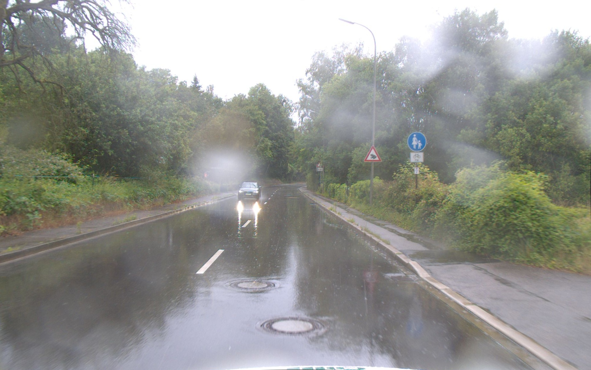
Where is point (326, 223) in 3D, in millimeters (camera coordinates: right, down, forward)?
(2795, 4210, 53270)

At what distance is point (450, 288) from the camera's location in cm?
733

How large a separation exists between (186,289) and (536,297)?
4.79 m

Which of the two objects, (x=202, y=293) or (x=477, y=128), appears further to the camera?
(x=477, y=128)

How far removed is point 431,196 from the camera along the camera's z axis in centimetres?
1407

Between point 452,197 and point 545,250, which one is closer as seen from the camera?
point 545,250

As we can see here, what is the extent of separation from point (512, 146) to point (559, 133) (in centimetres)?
261

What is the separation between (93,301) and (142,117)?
8624 millimetres

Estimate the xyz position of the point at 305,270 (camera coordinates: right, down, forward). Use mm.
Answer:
(95, 1507, 8853)

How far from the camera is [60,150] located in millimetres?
22279

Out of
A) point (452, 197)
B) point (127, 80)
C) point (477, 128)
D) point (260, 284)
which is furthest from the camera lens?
point (477, 128)

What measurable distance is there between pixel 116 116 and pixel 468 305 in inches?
805

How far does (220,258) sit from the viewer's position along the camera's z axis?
32.8 ft

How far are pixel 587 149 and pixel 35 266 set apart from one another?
29.1 metres

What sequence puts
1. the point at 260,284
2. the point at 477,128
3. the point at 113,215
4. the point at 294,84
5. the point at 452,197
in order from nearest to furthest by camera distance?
the point at 260,284
the point at 452,197
the point at 113,215
the point at 477,128
the point at 294,84

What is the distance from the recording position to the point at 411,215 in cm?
1717

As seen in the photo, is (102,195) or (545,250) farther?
(102,195)

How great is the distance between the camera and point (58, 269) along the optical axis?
14.7 meters

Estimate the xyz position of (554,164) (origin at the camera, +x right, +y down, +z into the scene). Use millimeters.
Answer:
(15414, -990, 30135)

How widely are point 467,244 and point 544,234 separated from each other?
1.92 metres

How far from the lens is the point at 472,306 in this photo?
634cm

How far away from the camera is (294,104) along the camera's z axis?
66086 millimetres

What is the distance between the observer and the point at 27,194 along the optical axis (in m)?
13.3
